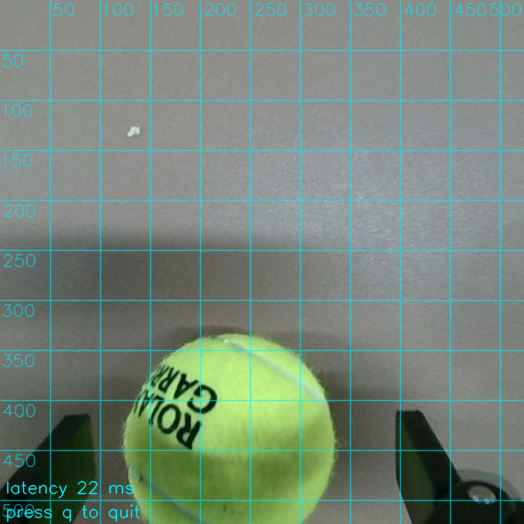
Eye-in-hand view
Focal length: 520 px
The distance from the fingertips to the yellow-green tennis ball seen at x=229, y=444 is 2.4 centimeters.
